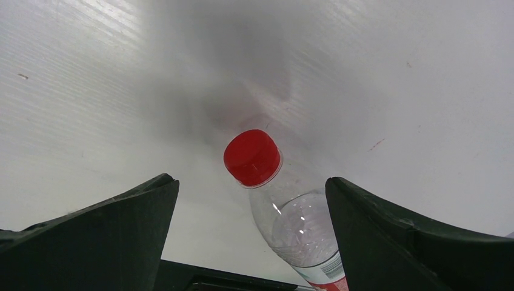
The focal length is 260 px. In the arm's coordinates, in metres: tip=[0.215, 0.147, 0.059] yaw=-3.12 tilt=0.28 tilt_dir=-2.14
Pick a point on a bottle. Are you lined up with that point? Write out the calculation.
Bottle: at (288, 199)
Where the gripper would land: (250, 176)
Offset right in the picture ≈ 0.041 m
Offset up in the picture ≈ -0.080 m
Picture right, in the arm's axes = (cos(yaw), sin(yaw)) = (cos(-3.12), sin(-3.12)) = (-1.000, -0.022)
Picture up, in the arm's axes = (-sin(yaw), cos(yaw)) = (0.022, -1.000)
Move = offset right · picture right + offset up · picture up = 0.041 · (-1.000, -0.022) + (-0.080) · (0.022, -1.000) = (-0.043, 0.079) m
Goal = tip + move = (0.215, 0.147) + (-0.043, 0.079) = (0.172, 0.226) m
Length of the move = √((-0.043)² + 0.079²) = 0.090 m
Lined up (within 0.02 m)? 0.090 ≥ 0.02, so no
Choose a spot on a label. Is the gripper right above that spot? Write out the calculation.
Label: at (323, 275)
Where the gripper would land: (250, 176)
Offset right in the picture ≈ 0.054 m
Offset up in the picture ≈ -0.095 m
Picture right, in the arm's axes = (cos(yaw), sin(yaw)) = (cos(-3.12), sin(-3.12)) = (-1.000, -0.022)
Picture up, in the arm's axes = (-sin(yaw), cos(yaw)) = (0.022, -1.000)
Move = offset right · picture right + offset up · picture up = 0.054 · (-1.000, -0.022) + (-0.095) · (0.022, -1.000) = (-0.056, 0.094) m
Goal = tip + move = (0.215, 0.147) + (-0.056, 0.094) = (0.159, 0.241) m
Length of the move = √((-0.056)² + 0.094²) = 0.109 m
Lined up (within 0.02 m)? 0.109 ≥ 0.02, so no
